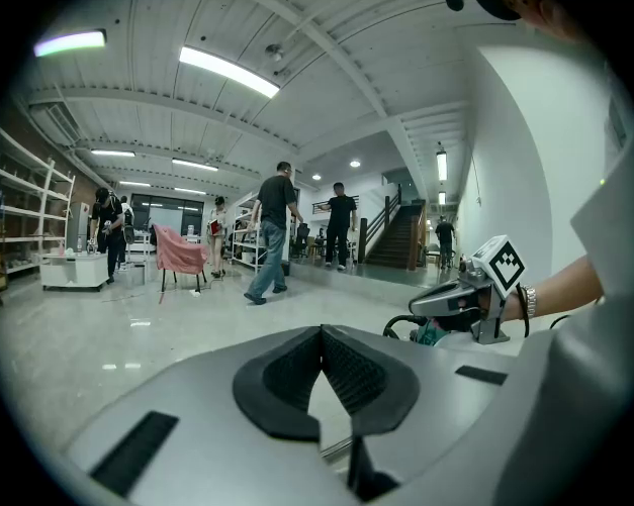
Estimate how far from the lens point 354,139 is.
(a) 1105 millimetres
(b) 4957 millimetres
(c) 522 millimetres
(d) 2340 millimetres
(d)

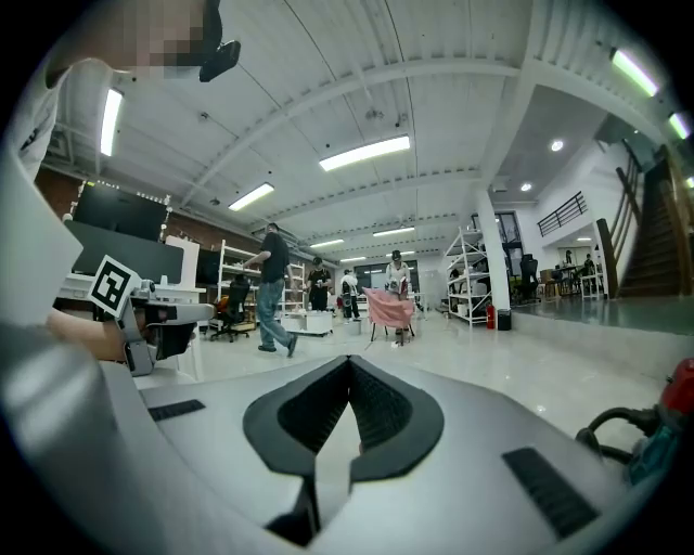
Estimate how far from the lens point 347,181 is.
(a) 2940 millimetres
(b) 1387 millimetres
(a)

